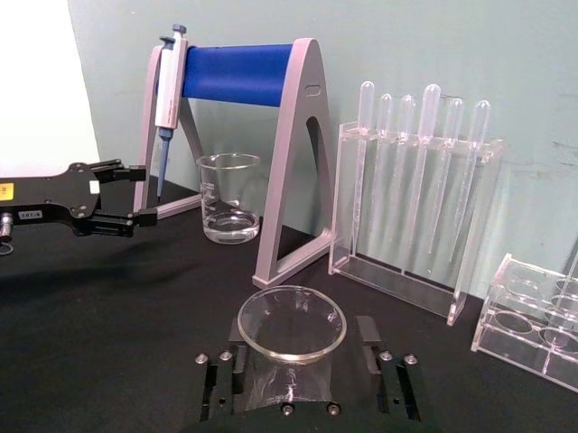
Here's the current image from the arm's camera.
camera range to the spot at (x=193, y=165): 0.706 metres
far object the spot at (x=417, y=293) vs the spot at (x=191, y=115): the spot at (x=191, y=115)
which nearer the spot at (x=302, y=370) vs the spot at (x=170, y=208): the spot at (x=302, y=370)
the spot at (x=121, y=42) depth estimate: 0.751 metres
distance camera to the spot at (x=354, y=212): 0.423 metres
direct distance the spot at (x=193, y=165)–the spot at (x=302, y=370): 0.622 metres
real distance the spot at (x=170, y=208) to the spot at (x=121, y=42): 0.415 metres
